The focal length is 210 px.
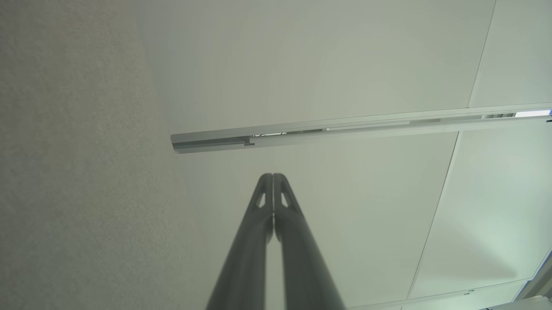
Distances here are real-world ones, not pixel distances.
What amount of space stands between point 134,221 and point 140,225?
0.039 ft

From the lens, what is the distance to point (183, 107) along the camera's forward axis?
0.64 metres

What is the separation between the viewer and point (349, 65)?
0.60 meters

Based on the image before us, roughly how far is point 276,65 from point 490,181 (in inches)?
36.29

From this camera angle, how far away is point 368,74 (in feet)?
2.00

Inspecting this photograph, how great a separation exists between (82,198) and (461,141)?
97.2 cm

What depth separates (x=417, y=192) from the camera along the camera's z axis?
0.80m

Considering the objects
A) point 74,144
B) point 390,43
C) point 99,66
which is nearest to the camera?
point 74,144

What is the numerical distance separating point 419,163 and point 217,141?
70.5 cm

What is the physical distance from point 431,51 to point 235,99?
1.887ft

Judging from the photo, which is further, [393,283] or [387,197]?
[393,283]

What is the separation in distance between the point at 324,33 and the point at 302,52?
0.245 feet

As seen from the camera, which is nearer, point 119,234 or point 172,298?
point 119,234

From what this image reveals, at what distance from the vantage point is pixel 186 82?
607mm

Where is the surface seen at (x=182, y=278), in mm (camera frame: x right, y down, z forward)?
(-150, 211, 344)

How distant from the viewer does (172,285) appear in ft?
1.01

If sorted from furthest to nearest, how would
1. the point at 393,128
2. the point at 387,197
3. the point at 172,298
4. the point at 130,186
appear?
1. the point at 387,197
2. the point at 393,128
3. the point at 172,298
4. the point at 130,186

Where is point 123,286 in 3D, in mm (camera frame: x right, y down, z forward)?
(-151, 138, 207)

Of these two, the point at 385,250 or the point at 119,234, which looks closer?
the point at 119,234

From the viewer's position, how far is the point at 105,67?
0.711 feet

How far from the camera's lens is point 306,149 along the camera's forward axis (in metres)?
0.72

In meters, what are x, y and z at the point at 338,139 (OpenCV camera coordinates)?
(0.213, -0.034, 0.703)

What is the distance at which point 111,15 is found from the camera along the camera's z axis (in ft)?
0.76
